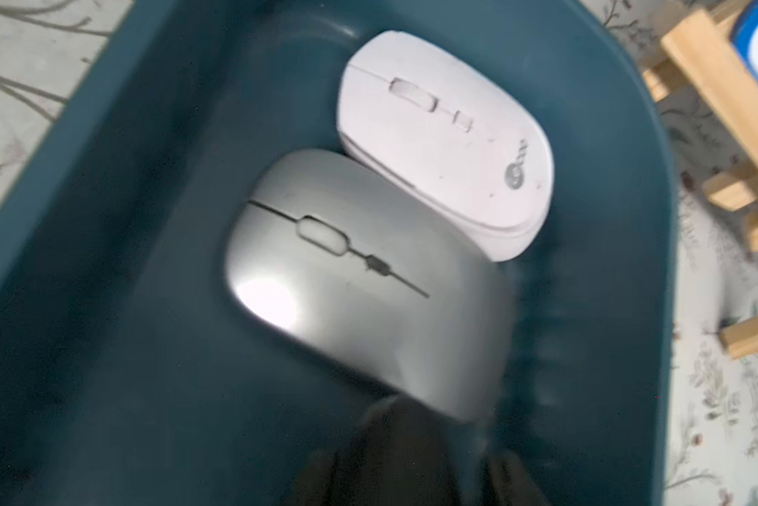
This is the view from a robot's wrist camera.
Prompt: If the screen darkens row by row starting at the bottom, which of the silver mouse at (348, 265) or the white boxed mouse at (434, 127) goes dark first?
Response: the silver mouse

Prompt: Which of the silver mouse at (348, 265) or the white boxed mouse at (434, 127) has the larger y coordinate if y increases downward in the image?
Response: the silver mouse

